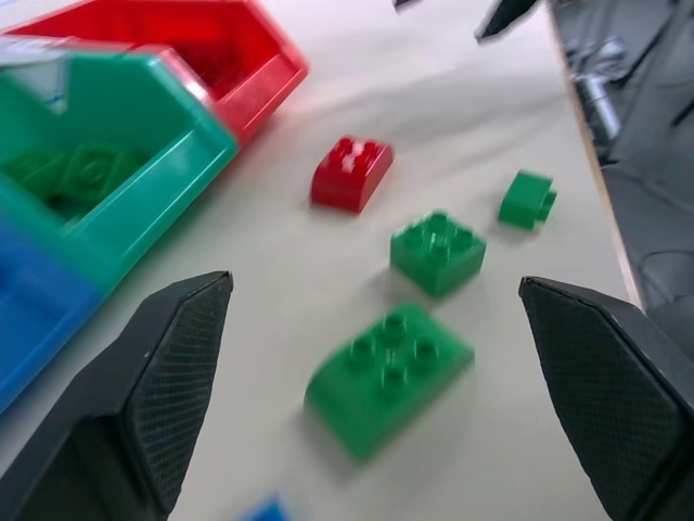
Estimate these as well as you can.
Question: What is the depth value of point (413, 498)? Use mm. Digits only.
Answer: 135

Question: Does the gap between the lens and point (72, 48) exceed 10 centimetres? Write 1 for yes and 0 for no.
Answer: 1

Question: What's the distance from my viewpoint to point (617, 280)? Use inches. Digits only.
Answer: 7.8

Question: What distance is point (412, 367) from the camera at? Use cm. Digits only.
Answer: 15.0

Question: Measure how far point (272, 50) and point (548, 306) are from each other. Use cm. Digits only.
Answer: 30.8

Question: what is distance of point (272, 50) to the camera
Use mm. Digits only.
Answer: 327

